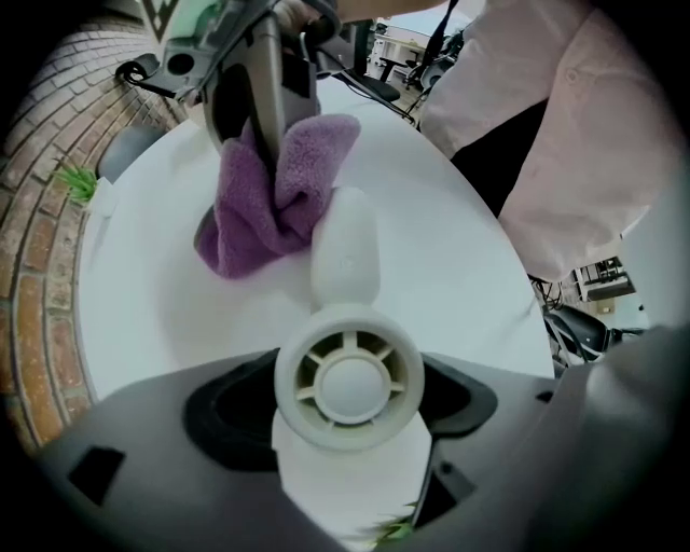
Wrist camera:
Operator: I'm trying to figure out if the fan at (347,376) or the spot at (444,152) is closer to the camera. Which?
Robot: The fan at (347,376).
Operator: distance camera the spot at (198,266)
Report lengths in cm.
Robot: 10.5 cm.
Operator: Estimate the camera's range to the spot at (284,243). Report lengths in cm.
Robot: 10.2 cm.
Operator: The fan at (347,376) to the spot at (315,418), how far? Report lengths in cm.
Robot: 3.4 cm.
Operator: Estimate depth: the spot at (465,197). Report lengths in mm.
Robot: 155 mm.
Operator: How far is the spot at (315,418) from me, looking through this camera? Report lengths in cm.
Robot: 7.3 cm.
